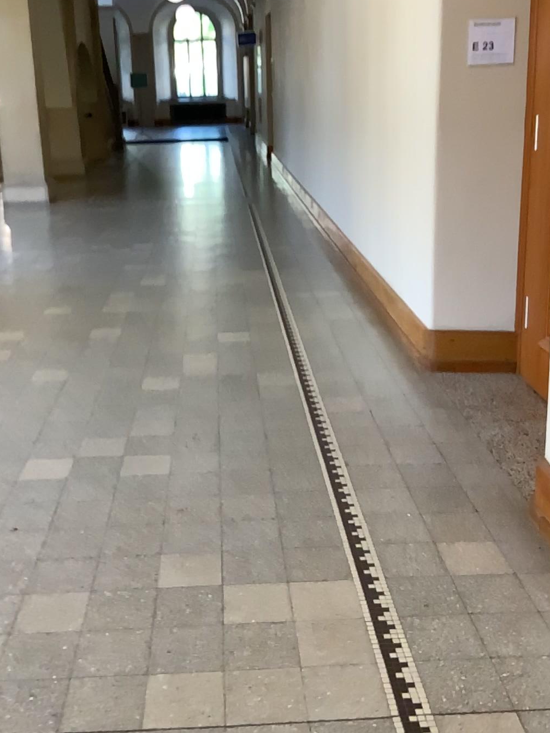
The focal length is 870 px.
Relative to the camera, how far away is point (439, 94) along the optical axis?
4180mm

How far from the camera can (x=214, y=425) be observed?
3.94 m

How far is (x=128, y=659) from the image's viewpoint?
2.41 meters

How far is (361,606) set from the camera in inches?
103

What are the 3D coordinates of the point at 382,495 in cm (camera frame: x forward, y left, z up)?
(329, -39, -47)

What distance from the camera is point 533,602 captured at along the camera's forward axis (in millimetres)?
2638

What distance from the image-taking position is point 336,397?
424 centimetres

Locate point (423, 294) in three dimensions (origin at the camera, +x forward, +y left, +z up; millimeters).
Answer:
(4609, -776, 377)

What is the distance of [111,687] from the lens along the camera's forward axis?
7.54 feet

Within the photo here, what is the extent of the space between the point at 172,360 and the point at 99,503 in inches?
64.4

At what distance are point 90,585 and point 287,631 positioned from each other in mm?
647

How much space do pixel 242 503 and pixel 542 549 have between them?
3.41 feet

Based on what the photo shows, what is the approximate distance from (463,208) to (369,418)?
3.93 feet

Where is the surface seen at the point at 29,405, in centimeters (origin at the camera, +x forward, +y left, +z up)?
(421, 119, -19)

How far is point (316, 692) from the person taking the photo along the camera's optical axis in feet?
7.48

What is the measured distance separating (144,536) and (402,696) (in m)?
1.12

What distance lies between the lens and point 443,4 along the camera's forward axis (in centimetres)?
407
